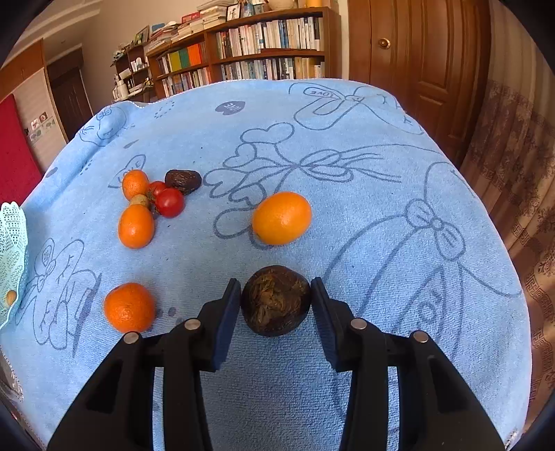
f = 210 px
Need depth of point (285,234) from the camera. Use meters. 0.148 m.
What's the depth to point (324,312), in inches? 3.4 in.
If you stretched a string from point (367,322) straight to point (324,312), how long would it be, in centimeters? 1.9 cm.
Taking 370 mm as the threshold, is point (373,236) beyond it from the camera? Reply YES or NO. NO.
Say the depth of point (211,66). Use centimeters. 109.1 cm.
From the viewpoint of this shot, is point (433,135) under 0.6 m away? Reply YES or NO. NO.
